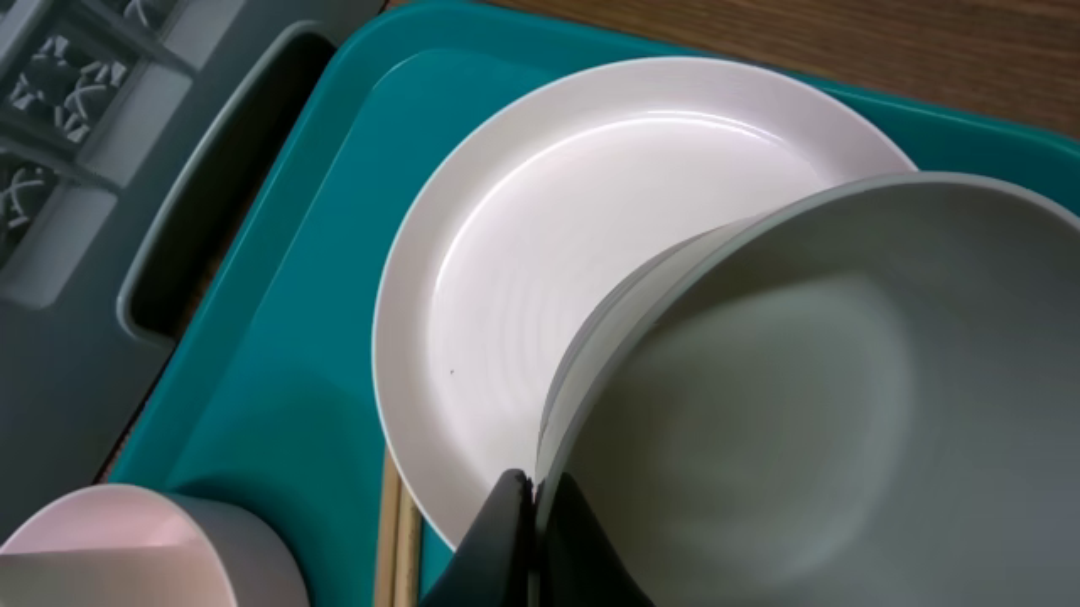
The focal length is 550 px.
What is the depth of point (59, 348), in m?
0.207
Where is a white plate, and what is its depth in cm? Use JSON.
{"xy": [653, 149], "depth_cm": 19.6}
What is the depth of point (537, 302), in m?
0.199
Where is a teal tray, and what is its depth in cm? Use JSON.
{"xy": [257, 437], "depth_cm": 22.3}
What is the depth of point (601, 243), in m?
0.198
